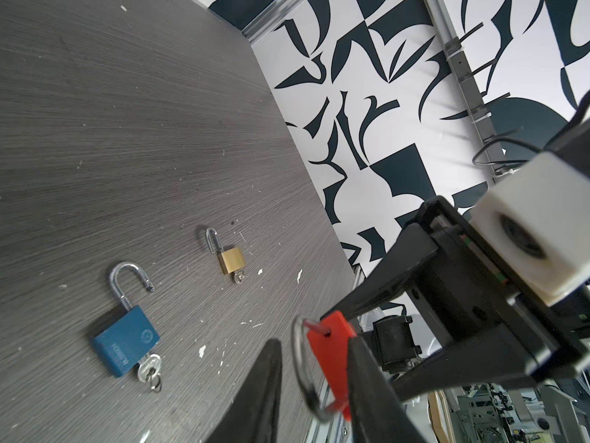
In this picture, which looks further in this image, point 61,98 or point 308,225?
point 308,225

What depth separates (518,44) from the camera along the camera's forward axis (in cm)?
51.3

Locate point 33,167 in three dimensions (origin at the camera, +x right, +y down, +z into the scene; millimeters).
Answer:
(-205, -40, 209)

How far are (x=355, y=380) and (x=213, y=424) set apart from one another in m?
0.244

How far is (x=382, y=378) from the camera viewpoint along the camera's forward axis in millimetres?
71

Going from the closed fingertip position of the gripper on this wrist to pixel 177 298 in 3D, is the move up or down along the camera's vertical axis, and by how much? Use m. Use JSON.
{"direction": "down", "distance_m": 0.027}

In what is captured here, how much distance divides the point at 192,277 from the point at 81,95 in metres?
0.204

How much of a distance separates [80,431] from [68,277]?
0.324ft

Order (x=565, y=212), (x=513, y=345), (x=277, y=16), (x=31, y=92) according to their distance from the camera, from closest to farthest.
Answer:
1. (x=565, y=212)
2. (x=513, y=345)
3. (x=31, y=92)
4. (x=277, y=16)

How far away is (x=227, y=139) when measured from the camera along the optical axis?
43.9cm

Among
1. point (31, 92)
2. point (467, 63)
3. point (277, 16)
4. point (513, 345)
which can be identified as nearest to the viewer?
point (513, 345)

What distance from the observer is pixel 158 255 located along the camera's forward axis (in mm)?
267

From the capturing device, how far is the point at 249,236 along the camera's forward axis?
0.398 metres

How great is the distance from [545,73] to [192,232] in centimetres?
79.0

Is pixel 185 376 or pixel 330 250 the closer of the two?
pixel 185 376

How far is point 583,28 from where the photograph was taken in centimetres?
46.6

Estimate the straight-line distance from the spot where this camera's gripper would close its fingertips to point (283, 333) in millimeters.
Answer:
313

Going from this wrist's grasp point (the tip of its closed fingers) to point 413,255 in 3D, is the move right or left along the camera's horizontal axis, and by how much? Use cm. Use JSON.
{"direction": "right", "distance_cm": 6.2}

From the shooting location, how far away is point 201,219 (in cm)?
33.0

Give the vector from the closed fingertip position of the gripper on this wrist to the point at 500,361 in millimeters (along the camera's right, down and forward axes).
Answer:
(87, 12, 12)

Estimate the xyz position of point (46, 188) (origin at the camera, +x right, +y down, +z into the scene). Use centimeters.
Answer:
(-19.6, -2.5, 21.1)

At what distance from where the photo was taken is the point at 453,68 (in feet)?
1.822

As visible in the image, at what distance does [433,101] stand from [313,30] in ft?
1.245

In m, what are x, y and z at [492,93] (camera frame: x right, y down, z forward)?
(0.479, -0.289, 0.554)

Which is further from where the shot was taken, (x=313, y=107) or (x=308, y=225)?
(x=313, y=107)

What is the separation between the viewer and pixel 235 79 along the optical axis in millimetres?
543

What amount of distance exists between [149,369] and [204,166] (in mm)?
241
